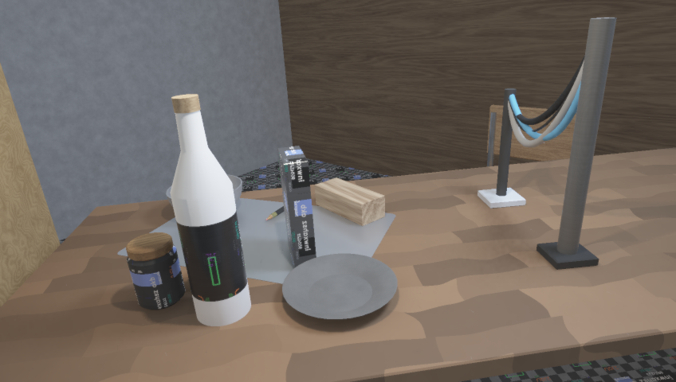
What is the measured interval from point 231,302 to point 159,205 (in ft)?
1.67

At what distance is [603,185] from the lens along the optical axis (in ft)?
3.15

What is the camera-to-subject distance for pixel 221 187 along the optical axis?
532 mm

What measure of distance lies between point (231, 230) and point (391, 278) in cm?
24.1

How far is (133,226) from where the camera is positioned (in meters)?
0.90

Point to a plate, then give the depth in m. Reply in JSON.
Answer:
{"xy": [339, 286], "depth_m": 0.649}

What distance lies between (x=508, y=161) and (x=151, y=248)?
26.47 inches

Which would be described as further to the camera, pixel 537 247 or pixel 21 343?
pixel 537 247

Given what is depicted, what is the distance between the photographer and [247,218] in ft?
2.96

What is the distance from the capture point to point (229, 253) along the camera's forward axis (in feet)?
1.84

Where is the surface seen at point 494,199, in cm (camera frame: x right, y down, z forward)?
(31.9, 1.7, 88.7)

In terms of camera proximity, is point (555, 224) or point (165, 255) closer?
point (165, 255)

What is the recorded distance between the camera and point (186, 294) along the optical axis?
0.66m

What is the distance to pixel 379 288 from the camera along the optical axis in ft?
2.06

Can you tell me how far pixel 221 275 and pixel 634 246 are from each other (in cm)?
65.7

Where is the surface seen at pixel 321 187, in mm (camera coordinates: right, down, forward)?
(-34, -8, 915)

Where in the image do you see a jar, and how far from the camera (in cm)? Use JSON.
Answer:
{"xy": [155, 270], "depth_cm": 60.0}

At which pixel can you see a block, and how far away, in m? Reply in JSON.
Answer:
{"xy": [350, 200], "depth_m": 0.846}

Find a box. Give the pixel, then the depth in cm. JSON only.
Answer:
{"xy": [297, 204], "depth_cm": 66.3}

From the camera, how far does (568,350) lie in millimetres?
516
